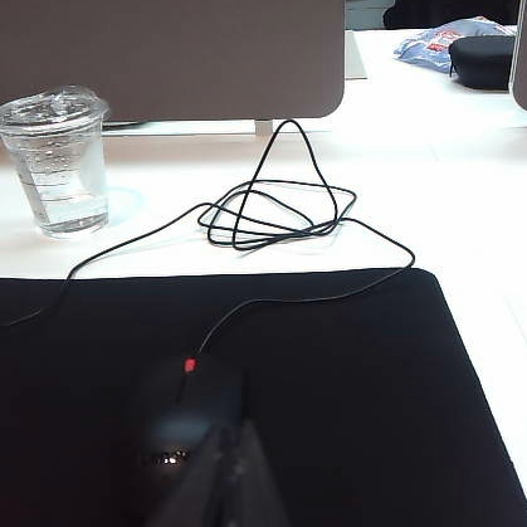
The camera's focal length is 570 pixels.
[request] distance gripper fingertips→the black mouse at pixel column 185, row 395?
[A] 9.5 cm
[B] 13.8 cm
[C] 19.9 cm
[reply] [C] 19.9 cm
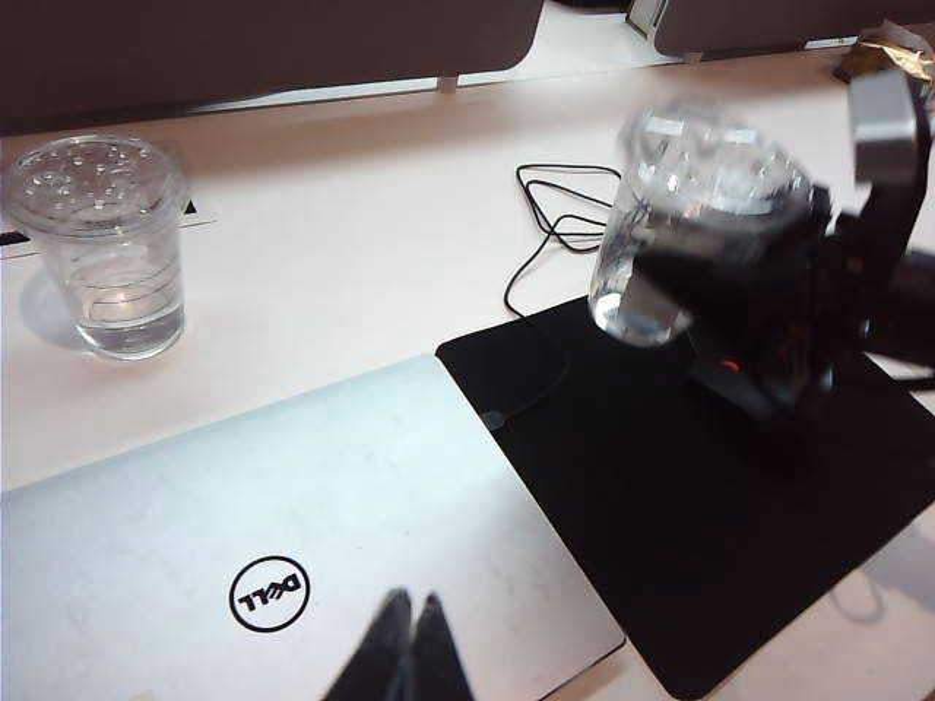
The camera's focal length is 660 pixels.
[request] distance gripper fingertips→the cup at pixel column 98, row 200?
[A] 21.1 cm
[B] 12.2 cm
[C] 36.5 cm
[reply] [C] 36.5 cm
